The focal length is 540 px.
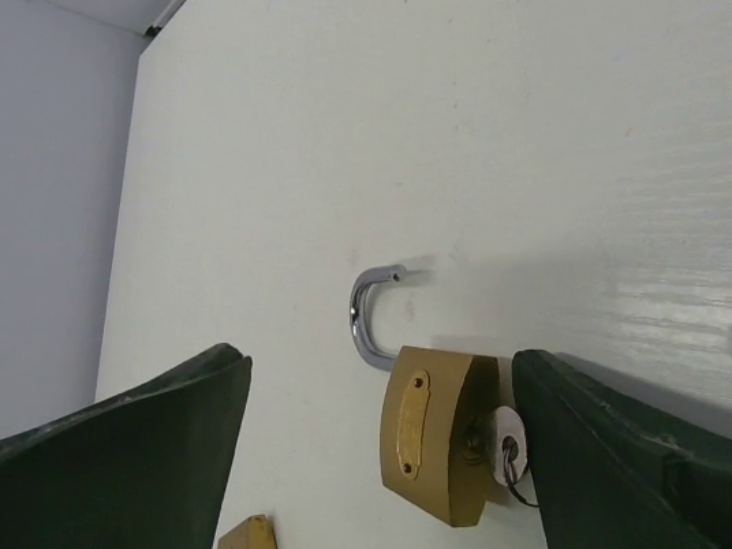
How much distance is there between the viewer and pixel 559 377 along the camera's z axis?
111 millimetres

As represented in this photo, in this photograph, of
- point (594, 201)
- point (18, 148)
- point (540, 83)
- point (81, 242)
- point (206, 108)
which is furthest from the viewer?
point (81, 242)

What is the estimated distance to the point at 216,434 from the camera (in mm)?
119

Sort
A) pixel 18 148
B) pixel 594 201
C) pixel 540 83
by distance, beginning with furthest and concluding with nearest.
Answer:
pixel 18 148 → pixel 540 83 → pixel 594 201

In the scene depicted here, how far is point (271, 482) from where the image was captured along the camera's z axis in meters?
0.276

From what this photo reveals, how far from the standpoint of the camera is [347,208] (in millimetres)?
249

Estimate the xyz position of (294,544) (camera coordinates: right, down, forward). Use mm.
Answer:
(-34, 127, 248)

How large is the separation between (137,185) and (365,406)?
1.739ft

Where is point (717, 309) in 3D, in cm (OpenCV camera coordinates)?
(7.8, 0.8, 11.5)

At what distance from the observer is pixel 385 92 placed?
23.6 centimetres

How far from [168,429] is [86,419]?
13 mm

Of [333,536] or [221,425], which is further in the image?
[333,536]

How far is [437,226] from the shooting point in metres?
0.196

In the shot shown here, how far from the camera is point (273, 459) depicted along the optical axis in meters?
0.276

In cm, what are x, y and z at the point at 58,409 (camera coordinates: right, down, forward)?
(-41.2, 18.1, 72.5)

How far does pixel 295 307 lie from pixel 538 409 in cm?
17.4

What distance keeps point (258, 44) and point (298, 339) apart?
218mm

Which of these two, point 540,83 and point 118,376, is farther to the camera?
point 118,376

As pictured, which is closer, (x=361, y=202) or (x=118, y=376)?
(x=361, y=202)

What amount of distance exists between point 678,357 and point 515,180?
73 mm

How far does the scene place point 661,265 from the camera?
4.98 inches

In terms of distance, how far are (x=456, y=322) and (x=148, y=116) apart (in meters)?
0.576

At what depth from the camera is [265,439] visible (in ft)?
0.940
